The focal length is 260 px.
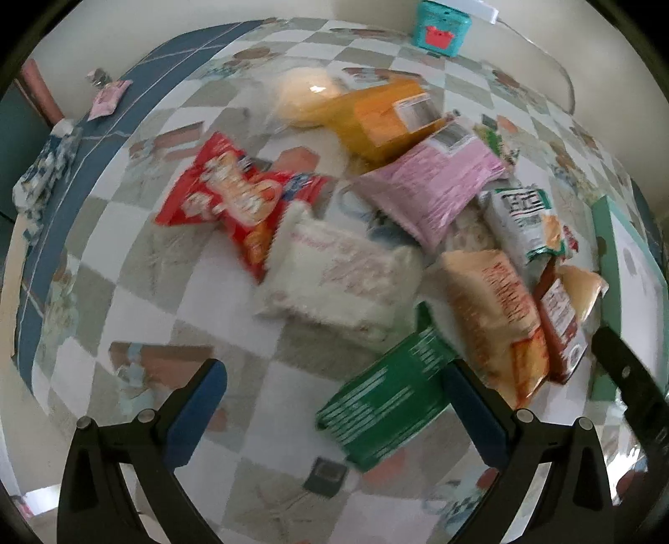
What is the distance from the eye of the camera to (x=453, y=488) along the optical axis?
113 millimetres

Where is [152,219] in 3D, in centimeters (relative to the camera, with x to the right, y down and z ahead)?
(-13.6, -5.2, 15.3)

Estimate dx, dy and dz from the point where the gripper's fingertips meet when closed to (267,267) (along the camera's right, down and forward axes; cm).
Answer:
(-3.5, -4.5, 0.3)

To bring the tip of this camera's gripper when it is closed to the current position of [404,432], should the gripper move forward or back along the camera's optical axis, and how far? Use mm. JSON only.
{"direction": "back", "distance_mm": 28}

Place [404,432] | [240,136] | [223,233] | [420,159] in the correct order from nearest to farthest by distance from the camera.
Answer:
[404,432] → [420,159] → [223,233] → [240,136]

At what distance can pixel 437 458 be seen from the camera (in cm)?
12.0

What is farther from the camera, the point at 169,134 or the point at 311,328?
the point at 169,134

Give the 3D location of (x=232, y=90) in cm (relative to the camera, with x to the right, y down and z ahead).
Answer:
(-10.5, -20.5, 19.3)

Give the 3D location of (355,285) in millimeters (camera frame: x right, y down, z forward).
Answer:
(11, -1, 128)

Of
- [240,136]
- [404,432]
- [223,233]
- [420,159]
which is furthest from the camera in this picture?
[240,136]

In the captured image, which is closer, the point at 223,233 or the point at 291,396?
the point at 291,396

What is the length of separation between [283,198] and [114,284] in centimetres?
14.3

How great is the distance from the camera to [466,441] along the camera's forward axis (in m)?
0.12

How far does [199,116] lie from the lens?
0.598ft

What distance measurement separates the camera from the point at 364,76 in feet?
0.66

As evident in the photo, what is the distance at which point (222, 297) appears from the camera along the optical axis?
0.14 metres

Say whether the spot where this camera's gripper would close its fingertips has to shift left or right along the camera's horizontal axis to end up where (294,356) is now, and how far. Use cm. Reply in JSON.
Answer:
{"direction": "left", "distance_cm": 2.0}

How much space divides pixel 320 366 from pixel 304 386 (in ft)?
0.05

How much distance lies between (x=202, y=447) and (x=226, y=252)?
12.1 centimetres

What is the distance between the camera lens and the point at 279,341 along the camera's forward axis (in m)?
0.14

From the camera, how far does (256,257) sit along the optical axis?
5.22 inches

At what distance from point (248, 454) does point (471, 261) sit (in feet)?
0.53

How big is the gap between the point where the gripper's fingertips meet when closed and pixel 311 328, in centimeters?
1.9

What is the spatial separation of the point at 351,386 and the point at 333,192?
0.390 ft

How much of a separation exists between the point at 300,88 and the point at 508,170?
171 millimetres

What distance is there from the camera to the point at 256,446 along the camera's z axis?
0.390 ft

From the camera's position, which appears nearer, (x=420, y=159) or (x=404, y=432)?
(x=404, y=432)
